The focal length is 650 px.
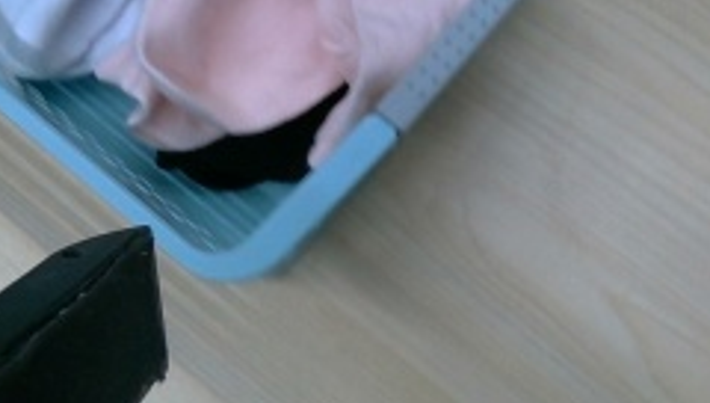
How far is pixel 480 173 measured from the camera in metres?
0.262

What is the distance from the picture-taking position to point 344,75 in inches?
10.21

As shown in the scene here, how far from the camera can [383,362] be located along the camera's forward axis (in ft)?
0.804

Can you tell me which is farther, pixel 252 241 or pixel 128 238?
pixel 252 241

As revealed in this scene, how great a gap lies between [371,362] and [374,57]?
116 mm

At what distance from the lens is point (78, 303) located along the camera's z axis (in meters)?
0.072

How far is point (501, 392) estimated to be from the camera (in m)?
0.239

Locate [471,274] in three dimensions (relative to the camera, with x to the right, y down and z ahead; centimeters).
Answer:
(4.7, 2.9, 25.1)

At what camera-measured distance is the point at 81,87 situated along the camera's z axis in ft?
0.921

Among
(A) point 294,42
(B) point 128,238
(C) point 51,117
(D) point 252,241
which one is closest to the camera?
(B) point 128,238

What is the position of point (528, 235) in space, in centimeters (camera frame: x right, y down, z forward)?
(7.0, 1.4, 25.4)

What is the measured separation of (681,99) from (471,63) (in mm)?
92

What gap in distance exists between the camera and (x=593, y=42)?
27.4cm

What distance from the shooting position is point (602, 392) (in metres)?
0.236

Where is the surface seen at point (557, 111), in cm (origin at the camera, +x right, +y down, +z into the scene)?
(8.6, -3.8, 26.7)

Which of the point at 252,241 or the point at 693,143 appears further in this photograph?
the point at 693,143

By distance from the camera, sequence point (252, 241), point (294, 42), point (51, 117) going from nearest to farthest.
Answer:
point (252, 241), point (51, 117), point (294, 42)

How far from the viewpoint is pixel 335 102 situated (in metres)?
0.256

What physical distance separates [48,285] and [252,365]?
0.182 m

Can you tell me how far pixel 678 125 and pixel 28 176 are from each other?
271mm

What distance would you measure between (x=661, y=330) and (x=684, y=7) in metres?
0.145

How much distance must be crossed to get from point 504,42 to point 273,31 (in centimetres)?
9.9

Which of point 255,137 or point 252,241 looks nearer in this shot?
point 252,241
